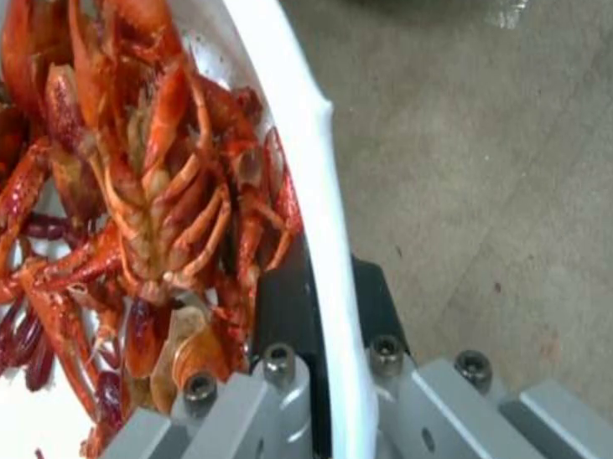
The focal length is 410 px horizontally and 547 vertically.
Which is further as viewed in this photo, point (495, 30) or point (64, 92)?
point (495, 30)

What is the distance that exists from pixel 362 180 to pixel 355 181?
1.3 cm

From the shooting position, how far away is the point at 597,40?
0.622 metres

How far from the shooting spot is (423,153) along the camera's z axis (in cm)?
68.7

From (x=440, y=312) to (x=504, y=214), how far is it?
0.154m

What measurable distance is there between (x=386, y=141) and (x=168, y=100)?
0.584 m

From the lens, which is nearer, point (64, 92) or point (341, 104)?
point (64, 92)

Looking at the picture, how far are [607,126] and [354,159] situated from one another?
0.373 metres

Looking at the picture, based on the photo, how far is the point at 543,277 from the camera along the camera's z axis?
25.98 inches

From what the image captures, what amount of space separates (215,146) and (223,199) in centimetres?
1.6

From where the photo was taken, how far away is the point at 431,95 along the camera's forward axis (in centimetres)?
67.8

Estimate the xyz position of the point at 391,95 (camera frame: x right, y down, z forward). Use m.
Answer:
(0.141, -0.169, 0.693)

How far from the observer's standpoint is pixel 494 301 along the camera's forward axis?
0.678 meters

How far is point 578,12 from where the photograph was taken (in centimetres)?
62.4

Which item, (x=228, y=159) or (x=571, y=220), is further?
(x=571, y=220)

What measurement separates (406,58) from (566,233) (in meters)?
0.320

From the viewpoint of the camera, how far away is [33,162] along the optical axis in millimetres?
180

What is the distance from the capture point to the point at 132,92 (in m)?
0.159

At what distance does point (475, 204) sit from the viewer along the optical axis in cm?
67.4

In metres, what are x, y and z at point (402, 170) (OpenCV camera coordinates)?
(0.160, -0.074, 0.697)

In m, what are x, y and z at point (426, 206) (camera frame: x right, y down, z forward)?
(0.198, -0.029, 0.691)
